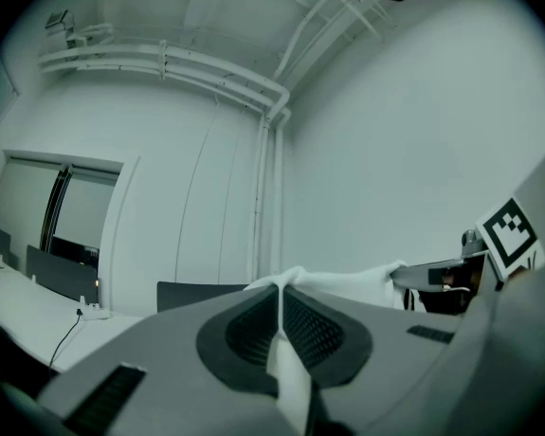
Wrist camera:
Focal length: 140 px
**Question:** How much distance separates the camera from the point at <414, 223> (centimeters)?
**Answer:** 53.8cm.

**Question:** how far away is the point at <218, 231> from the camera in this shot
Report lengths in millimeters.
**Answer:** 1054mm.

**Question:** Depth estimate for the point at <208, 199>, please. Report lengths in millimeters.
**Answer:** 1065mm.

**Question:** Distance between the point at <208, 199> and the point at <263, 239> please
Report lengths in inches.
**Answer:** 21.9in.

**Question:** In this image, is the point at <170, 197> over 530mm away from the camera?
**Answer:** Yes.

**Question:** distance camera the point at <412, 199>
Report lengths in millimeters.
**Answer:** 555mm.

